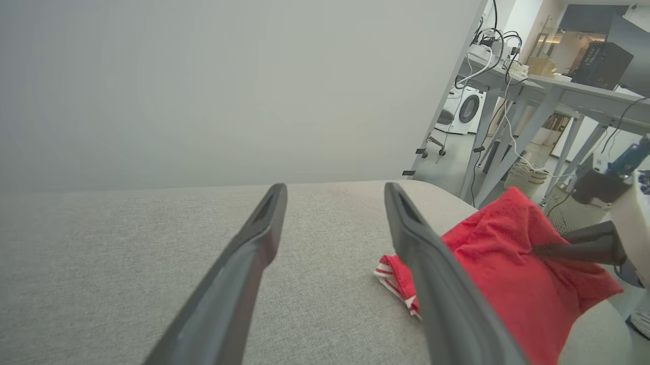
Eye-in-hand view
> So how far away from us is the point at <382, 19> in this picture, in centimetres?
62.9 centimetres
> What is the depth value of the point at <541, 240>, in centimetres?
29.5 centimetres
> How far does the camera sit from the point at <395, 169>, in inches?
36.4 inches
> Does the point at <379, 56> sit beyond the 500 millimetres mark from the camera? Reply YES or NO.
YES
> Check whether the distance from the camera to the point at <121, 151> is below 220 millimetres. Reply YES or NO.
NO
